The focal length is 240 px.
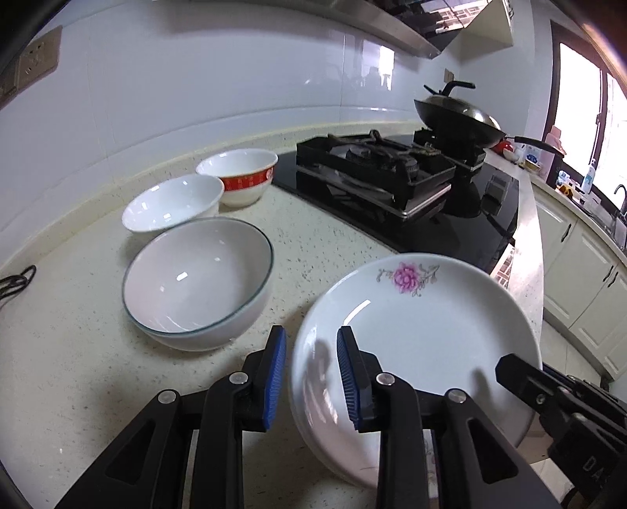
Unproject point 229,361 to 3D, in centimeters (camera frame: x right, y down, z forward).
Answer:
(-5.7, 6.5, 15.7)

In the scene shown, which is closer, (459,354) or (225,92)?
(459,354)

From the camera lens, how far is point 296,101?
1.537ft

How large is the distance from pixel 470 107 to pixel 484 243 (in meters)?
0.491

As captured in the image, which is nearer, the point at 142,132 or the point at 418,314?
the point at 418,314

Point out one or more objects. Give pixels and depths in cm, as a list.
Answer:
- black gas hob [376,172]: 27.3 cm
- flowered plate [415,325]: 14.5 cm
- wok [458,118]: 43.7 cm
- plain white bowl [172,204]: 24.5 cm
- green-rimmed bowl [196,282]: 20.0 cm
- red-banded bowl [243,176]: 25.3 cm

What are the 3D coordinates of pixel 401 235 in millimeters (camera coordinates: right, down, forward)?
(106, -40, 262)

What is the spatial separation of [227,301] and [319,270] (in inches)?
3.44

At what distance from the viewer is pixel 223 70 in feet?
1.047

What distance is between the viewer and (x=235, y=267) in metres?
0.196

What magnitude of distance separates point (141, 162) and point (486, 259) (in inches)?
21.70

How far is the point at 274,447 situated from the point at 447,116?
28.29 inches

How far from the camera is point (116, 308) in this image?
17.9 centimetres

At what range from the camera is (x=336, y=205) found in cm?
30.3

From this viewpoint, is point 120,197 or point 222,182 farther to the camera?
point 120,197

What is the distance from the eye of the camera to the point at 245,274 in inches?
7.49

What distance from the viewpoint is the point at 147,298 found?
0.496 feet

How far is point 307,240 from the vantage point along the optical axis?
0.257 metres
